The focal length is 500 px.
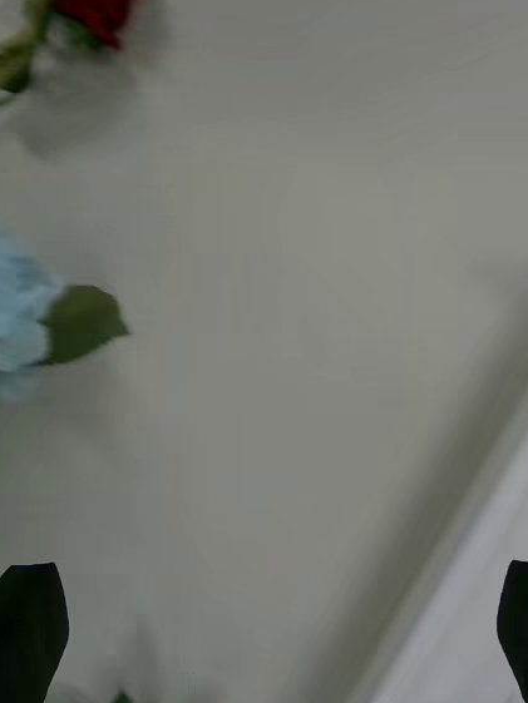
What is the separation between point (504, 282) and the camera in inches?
11.01

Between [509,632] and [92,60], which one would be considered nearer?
[509,632]

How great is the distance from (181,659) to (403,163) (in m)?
0.34

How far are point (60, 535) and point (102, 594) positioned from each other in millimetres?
47

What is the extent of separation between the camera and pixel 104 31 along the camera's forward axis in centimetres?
29.4

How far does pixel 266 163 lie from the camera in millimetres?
304

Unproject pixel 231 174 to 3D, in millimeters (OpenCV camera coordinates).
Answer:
(-21, -112, 308)

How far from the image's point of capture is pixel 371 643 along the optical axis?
0.29 metres

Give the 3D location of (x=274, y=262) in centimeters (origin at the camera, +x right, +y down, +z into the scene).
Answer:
(0.6, -5.5, 30.4)

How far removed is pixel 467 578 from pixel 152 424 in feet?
0.68

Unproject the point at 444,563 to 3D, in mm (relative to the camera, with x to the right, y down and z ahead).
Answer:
(99, 116, 270)

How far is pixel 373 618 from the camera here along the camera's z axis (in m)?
0.29

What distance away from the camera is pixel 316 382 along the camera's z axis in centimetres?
29.9

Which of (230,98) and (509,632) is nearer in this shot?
(509,632)

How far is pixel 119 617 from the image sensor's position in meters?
0.32

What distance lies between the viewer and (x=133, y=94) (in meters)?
0.32

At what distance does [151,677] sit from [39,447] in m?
0.16

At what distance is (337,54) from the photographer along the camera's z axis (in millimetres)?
297

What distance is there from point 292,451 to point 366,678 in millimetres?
137

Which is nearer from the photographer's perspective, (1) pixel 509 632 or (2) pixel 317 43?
(1) pixel 509 632

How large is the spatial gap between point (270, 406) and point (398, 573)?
0.12 meters
